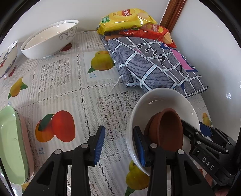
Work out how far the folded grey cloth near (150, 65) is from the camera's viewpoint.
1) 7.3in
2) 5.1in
2
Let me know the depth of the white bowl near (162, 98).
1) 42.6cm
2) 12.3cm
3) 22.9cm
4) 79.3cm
2
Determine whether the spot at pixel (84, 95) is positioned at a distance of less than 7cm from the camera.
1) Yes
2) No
2
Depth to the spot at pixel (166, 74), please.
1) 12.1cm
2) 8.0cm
1
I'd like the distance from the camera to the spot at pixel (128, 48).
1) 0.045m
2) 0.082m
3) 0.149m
3
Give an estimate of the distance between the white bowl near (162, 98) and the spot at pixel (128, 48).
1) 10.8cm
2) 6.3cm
1
